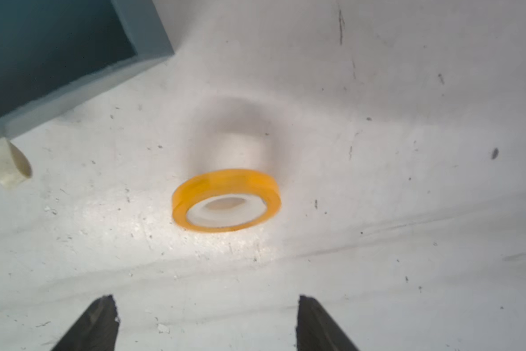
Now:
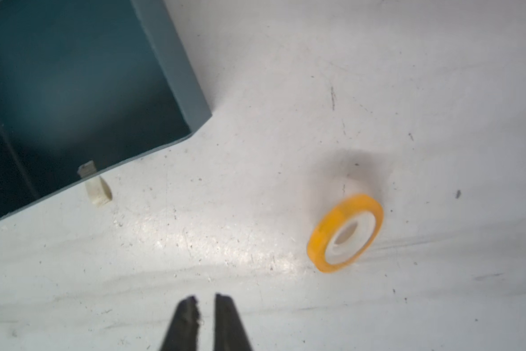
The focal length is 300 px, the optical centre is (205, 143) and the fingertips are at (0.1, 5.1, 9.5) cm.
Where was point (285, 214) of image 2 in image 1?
[274, 189]
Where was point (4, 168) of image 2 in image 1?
out of view
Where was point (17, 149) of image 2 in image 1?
out of view
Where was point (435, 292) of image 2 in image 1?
[456, 277]
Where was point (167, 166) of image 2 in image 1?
[114, 131]
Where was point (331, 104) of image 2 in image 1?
[339, 35]
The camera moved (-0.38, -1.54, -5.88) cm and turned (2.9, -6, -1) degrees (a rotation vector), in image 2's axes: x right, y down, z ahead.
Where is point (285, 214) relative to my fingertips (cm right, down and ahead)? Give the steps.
Same point in image 1: (274, 189)
Lens distortion: small
Without the rotation = (274, 189) rotated by (-2.9, 6, 1) degrees = (308, 208)
Shift in x = 308 - 285 = 23 px
Pixels from centre = 308 - 205 = 103 px
Depth = (focal length * move right - pixels from centre * move ahead) / shift = (300 * (-0.38) - 103 * (-5.88)) / 23 = (-114 - (-605.64)) / 23 = 491.64 / 23 = 21.4 cm
Right of the camera ~ 5.7 cm
Down from the camera ~ 4.7 cm
Offset = (right, down, depth) - fingertips = (5.7, 4.7, 21.4) - (0.1, 5.1, 9.5) = (5.6, -0.4, 11.9) cm
Is that point where the fingertips would close? no
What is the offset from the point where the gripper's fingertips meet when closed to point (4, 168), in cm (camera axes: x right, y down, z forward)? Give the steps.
Same point in image 1: out of view, so can't triangulate
Depth by eye ~ 25.3 cm
Right of the camera ~ -17.0 cm
Down from the camera ~ 1.9 cm
Offset = (right, down, depth) - fingertips = (-17.0, 1.9, 25.3) - (0.1, 5.1, 9.5) = (-17.1, -3.2, 15.8) cm
Is that point where the fingertips would close? no
